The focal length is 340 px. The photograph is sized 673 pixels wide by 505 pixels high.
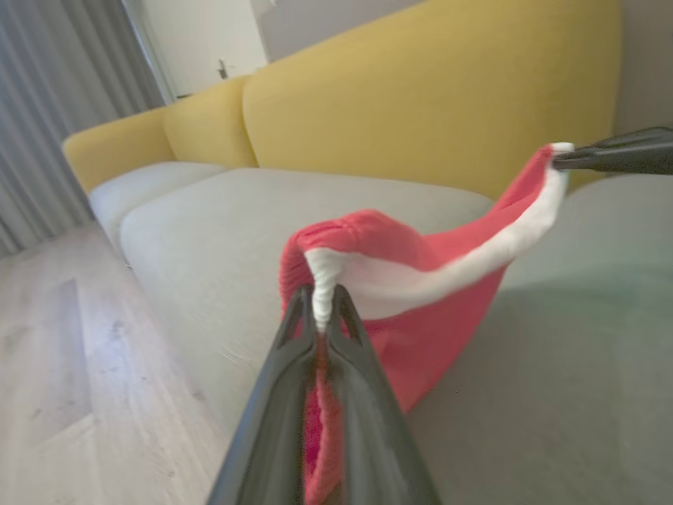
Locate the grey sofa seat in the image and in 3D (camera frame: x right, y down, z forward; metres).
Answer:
(606, 379), at (0.177, 0.083, 0.225)

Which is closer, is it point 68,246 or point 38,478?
point 38,478

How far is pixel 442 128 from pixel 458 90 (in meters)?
0.077

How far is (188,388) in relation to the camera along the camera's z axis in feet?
2.757

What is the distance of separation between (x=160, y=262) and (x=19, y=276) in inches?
79.52

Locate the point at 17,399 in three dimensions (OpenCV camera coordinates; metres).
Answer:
(-0.962, 0.443, 0.935)

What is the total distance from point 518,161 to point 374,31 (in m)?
0.452

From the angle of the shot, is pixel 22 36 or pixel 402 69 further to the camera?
pixel 22 36

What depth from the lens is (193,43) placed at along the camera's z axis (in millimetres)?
2068

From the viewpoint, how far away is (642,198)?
0.450 meters

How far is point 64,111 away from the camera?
256.3cm

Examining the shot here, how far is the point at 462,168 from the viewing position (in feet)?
2.331

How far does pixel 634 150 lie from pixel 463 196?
0.406 metres

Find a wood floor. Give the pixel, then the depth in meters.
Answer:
[10,365], 1.106 meters

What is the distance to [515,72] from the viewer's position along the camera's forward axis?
57.4 cm

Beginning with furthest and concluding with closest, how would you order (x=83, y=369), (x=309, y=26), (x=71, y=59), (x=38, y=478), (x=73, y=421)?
(x=71, y=59) → (x=309, y=26) → (x=83, y=369) → (x=73, y=421) → (x=38, y=478)

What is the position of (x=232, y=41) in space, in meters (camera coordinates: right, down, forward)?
(-0.525, -1.065, 1.726)

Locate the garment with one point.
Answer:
(424, 336)

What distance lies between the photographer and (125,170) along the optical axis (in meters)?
2.174

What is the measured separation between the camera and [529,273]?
1.181 feet
